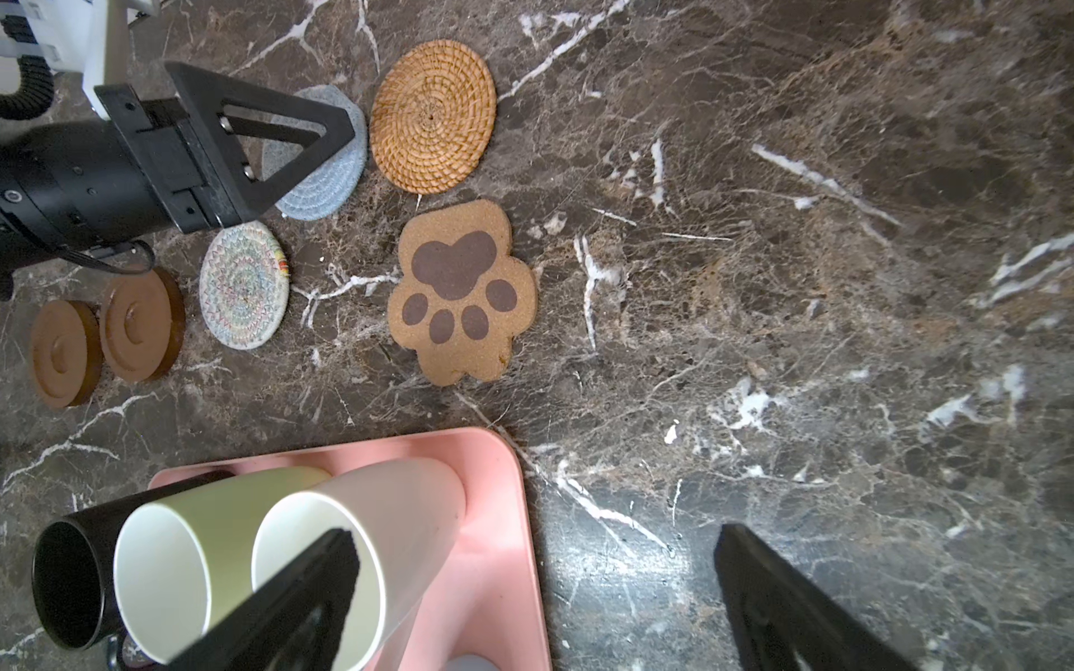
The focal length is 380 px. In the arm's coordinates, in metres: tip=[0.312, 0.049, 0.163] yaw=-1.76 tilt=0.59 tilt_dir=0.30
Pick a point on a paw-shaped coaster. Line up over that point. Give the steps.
Paw-shaped coaster: pixel (464, 297)
Spot straight below the gripper: (609, 430)
Gap right in the image ≈ -0.100 m
Gap up in the image ≈ 0.083 m
Image right, in the arm's axes = (cos(yaw), sin(yaw)) = (cos(-1.76), sin(-1.76)) = (-0.188, -0.982)
Image up, in the arm's axes = (-sin(yaw), cos(yaw)) = (0.982, -0.188)
Move = gap right × image right + gap up × image up = -0.100 × (-0.188, -0.982) + 0.083 × (0.982, -0.188) = (0.100, 0.083) m
New position = tip + move = (0.312, 0.049) + (0.100, 0.083) = (0.412, 0.132) m
Distance to move = √(0.100² + 0.083²) = 0.130 m
Lined up before the move (within 0.02 m)? 0.130 ≥ 0.02, so no
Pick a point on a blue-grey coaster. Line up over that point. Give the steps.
Blue-grey coaster: pixel (315, 199)
Spot straight below the gripper: (609, 430)
Gap right in the image ≈ -0.236 m
Gap up in the image ≈ 0.163 m
Image right, in the arm's axes = (cos(yaw), sin(yaw)) = (cos(-1.76), sin(-1.76)) = (-0.188, -0.982)
Image up, in the arm's axes = (-sin(yaw), cos(yaw)) = (0.982, -0.188)
Move = gap right × image right + gap up × image up = -0.236 × (-0.188, -0.982) + 0.163 × (0.982, -0.188) = (0.204, 0.201) m
New position = tip + move = (0.312, 0.049) + (0.204, 0.201) = (0.516, 0.250) m
Distance to move = √(0.204² + 0.201²) = 0.286 m
Lined up before the move (within 0.02 m)? 0.286 ≥ 0.02, so no
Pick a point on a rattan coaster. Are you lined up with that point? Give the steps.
Rattan coaster: pixel (434, 105)
Spot straight below the gripper: (609, 430)
Gap right in the image ≈ -0.127 m
Gap up in the image ≈ 0.217 m
Image right, in the arm's axes = (cos(yaw), sin(yaw)) = (cos(-1.76), sin(-1.76)) = (-0.188, -0.982)
Image up, in the arm's axes = (-sin(yaw), cos(yaw)) = (0.982, -0.188)
Move = gap right × image right + gap up × image up = -0.127 × (-0.188, -0.982) + 0.217 × (0.982, -0.188) = (0.237, 0.084) m
New position = tip + move = (0.312, 0.049) + (0.237, 0.084) = (0.549, 0.133) m
Distance to move = √(0.237² + 0.084²) = 0.251 m
Lined up (within 0.02 m)? 0.251 ≥ 0.02, so no
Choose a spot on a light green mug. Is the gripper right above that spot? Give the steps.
Light green mug: pixel (169, 583)
Spot straight below the gripper: (609, 430)
Gap right in the image ≈ -0.264 m
Gap up in the image ≈ -0.090 m
Image right, in the arm's axes = (cos(yaw), sin(yaw)) = (cos(-1.76), sin(-1.76)) = (-0.188, -0.982)
Image up, in the arm's axes = (-sin(yaw), cos(yaw)) = (0.982, -0.188)
Move = gap right × image right + gap up × image up = -0.264 × (-0.188, -0.982) + (-0.090) × (0.982, -0.188) = (-0.039, 0.276) m
New position = tip + move = (0.312, 0.049) + (-0.039, 0.276) = (0.273, 0.325) m
Distance to move = √((-0.039)² + 0.276²) = 0.279 m
Lined up (within 0.02 m)? 0.279 ≥ 0.02, so no
